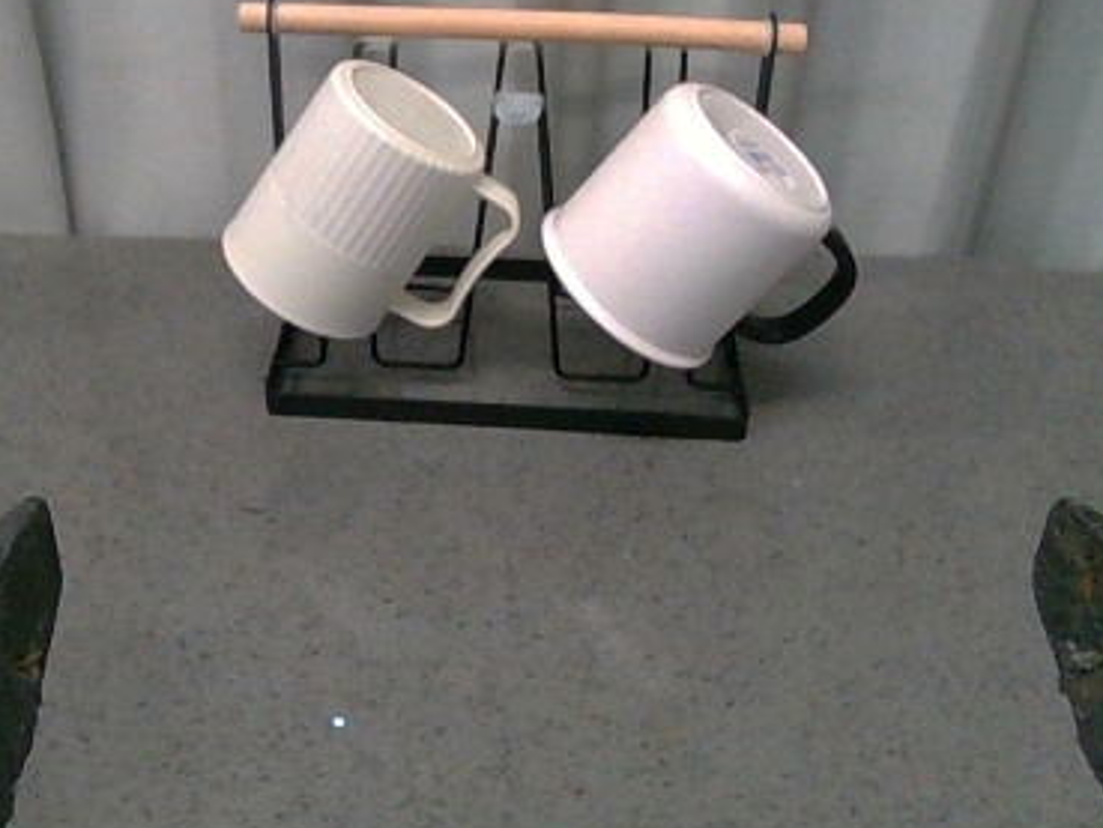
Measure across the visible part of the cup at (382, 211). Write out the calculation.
Physical span ≈ 11.4 cm
Edge pixels: (304, 326), (453, 109)
Apparent span = √((453 - 304)² + (326 - 109)²) = 263 px
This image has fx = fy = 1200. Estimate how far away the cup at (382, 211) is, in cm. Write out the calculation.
Distance = focal length · physical span / apparent span = 1200 · 11.4 / 263 = 52.0 cm
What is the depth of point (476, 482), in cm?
52.4
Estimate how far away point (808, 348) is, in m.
0.61
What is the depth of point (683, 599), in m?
0.47
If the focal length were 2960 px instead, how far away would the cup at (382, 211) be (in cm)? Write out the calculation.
Distance = focal length · physical span / apparent span = 2960 · 11.4 / 263 = 128.3 cm
